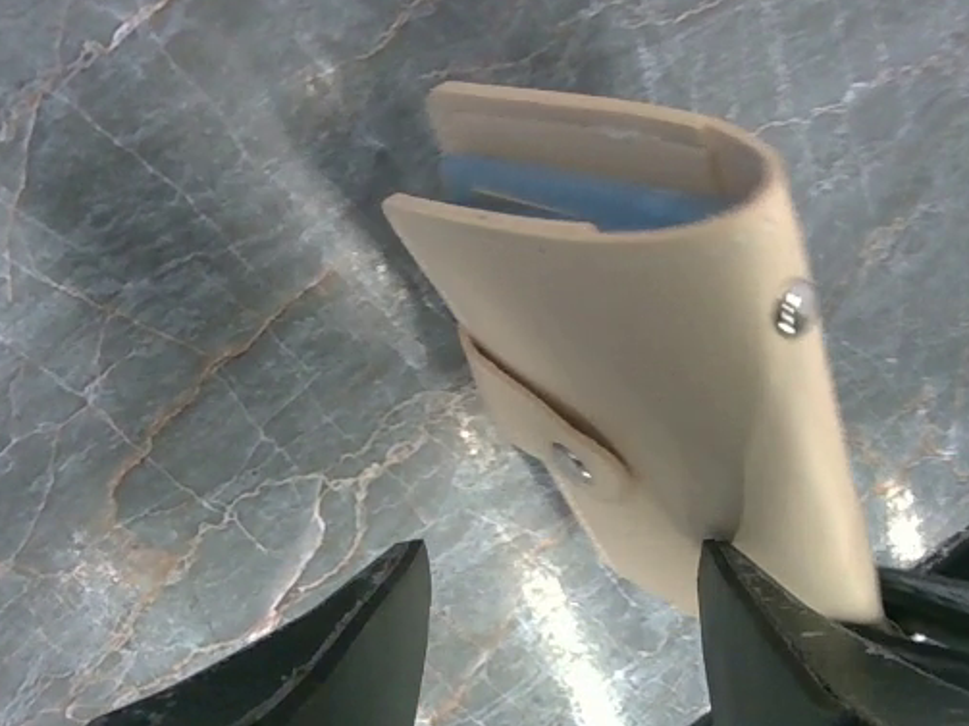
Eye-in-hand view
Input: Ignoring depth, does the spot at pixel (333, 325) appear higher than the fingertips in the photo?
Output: yes
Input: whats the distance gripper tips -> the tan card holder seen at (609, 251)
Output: approx 6 cm
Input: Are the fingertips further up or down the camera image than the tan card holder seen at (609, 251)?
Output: down
